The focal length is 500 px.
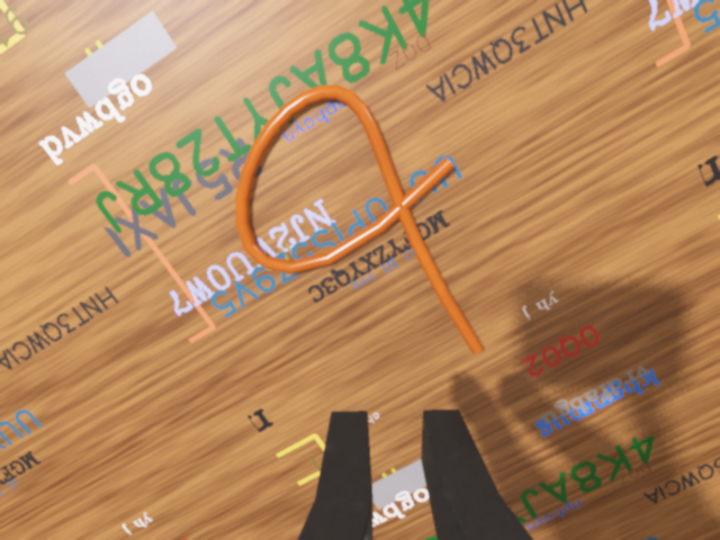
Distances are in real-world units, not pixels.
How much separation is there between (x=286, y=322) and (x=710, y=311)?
0.660 feet

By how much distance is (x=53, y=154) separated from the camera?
216 mm

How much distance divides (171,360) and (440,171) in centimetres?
15.4

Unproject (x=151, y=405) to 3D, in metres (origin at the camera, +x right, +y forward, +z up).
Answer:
(-0.103, 0.250, -0.067)

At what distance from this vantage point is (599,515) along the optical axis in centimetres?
27.1

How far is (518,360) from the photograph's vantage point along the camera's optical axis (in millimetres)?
245

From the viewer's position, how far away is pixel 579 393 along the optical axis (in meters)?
0.250

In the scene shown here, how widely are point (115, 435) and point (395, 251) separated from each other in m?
0.169

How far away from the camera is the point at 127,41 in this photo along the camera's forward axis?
0.204m

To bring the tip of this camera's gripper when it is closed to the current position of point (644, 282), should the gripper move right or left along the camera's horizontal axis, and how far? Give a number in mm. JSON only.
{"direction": "right", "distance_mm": 124}

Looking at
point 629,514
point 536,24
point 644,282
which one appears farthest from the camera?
point 629,514

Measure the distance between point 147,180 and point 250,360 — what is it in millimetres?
95

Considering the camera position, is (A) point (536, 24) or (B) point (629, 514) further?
(B) point (629, 514)

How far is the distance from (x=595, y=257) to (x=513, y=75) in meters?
0.089

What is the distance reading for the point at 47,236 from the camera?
0.740 feet

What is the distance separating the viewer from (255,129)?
21.4cm

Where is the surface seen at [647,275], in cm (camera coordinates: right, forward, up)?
(13.3, 23.4, -0.2)

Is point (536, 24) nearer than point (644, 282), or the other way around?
point (536, 24)

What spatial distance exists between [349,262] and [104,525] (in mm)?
196

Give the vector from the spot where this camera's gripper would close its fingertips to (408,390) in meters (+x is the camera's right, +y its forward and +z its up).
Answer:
(0.016, 0.130, -0.020)

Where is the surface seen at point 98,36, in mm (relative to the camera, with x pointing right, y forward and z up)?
(-105, 203, 94)

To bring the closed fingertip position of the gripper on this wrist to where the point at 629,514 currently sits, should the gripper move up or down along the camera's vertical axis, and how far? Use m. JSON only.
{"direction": "down", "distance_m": 0.092}

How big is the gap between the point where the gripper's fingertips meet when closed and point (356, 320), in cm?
12.0

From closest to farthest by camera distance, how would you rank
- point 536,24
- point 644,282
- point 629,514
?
point 536,24
point 644,282
point 629,514

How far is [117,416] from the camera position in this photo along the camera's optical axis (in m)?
0.251

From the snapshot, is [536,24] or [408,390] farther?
[408,390]

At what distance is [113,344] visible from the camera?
0.240 meters
